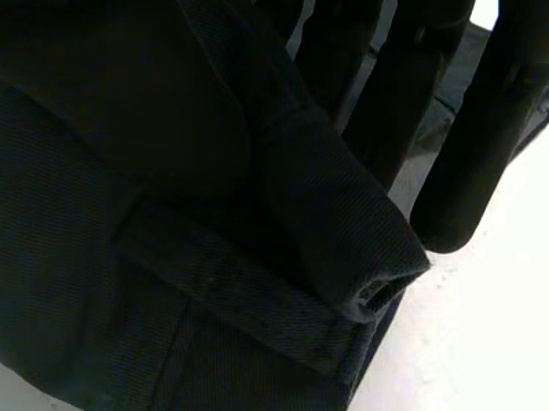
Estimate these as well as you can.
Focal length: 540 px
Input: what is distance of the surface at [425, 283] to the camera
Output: The camera is 19.6cm from the surface at [425, 283].
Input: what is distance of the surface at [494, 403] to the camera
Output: The camera is 17.3cm from the surface at [494, 403].
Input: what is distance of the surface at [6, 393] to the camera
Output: The camera is 11.9cm from the surface at [6, 393].
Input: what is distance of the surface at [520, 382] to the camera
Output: The camera is 18.3cm from the surface at [520, 382].
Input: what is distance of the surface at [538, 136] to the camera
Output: The camera is 31.4cm from the surface at [538, 136].
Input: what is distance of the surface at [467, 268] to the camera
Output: The camera is 21.1cm from the surface at [467, 268].
